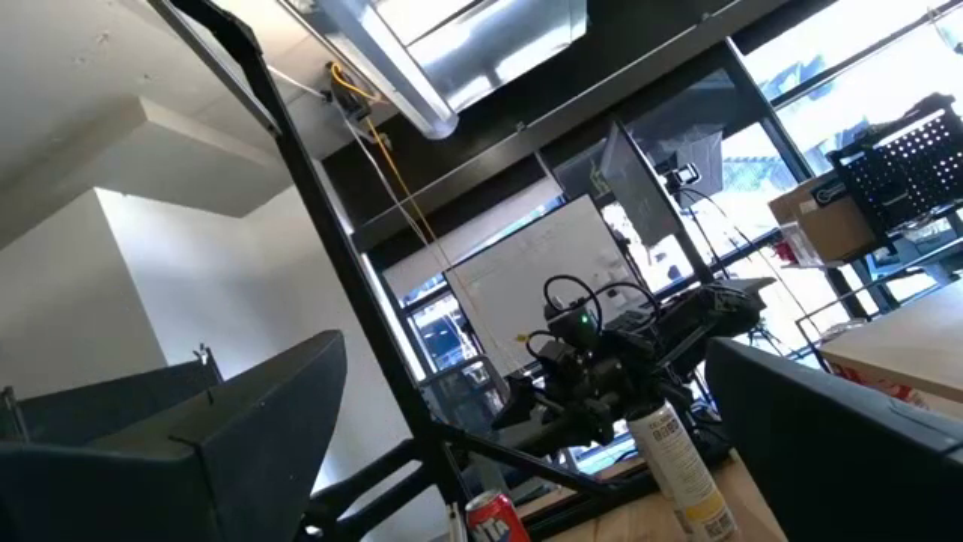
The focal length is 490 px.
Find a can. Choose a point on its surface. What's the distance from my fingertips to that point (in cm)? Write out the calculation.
Where the fingertips would meet: pixel (538, 355), depth ≈ 10.9 cm
Can: pixel (503, 520), depth ≈ 64.9 cm
Forward = object depth − fingertip depth = 64.9 − 10.9 = 54.0 cm
Right of the fingertips ≈ 0.6 cm
Down from the fingertips ≈ 31.2 cm
Distance = √(forward² + right² + down²) = √(54.0² + 0.6² + 31.2²) = 62.4 cm
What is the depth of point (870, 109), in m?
2.854
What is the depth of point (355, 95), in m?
2.922
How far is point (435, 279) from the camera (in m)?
3.359
